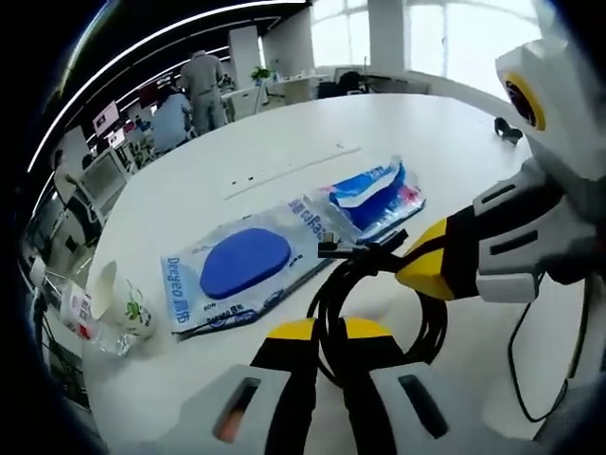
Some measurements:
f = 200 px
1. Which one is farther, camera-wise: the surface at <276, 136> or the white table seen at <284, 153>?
I think the surface at <276, 136>.
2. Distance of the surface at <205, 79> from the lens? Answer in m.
I'd say 1.422 metres.
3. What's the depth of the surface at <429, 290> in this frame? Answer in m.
Approximately 0.104 metres.
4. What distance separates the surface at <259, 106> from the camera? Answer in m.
Maybe 2.335 metres.
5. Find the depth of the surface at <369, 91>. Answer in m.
I'd estimate 2.096 metres.
